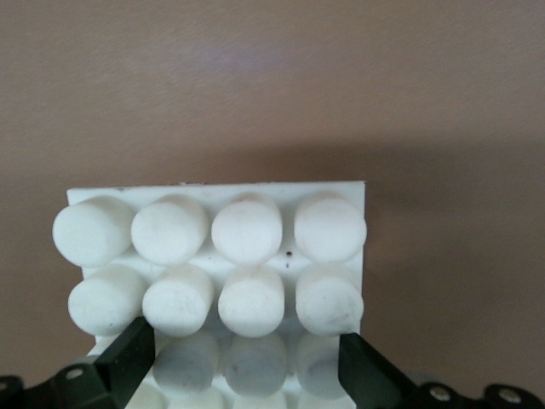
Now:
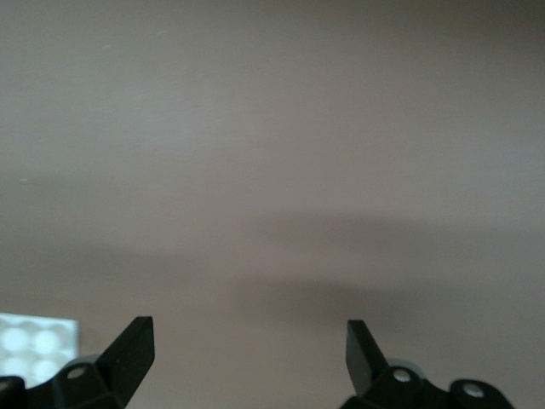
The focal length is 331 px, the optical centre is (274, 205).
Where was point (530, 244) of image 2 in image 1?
out of view
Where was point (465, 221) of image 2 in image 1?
out of view
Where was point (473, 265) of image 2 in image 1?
out of view
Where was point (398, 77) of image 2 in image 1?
out of view
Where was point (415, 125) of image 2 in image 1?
out of view
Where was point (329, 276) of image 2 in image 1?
out of view
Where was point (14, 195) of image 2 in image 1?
out of view
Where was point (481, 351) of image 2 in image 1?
out of view
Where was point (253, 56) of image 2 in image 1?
out of view
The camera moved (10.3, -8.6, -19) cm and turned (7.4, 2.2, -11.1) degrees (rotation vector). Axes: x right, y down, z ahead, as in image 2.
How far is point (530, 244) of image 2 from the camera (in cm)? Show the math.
Same point in image 1: out of view, so can't triangulate
Depth by eye ≈ 31.9 cm
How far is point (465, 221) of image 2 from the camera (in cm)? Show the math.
Same point in image 1: out of view, so can't triangulate
Depth by eye ≈ 31.9 cm
